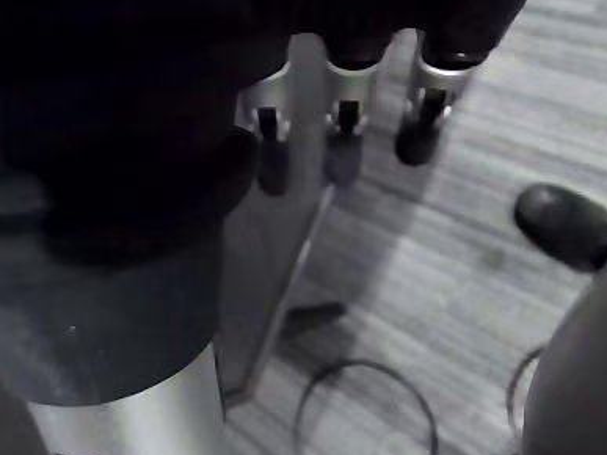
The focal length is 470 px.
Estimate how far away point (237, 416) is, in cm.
72.7
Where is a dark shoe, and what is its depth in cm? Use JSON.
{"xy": [574, 229], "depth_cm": 50.7}
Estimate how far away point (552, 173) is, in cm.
53.3
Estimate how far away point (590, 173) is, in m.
0.517
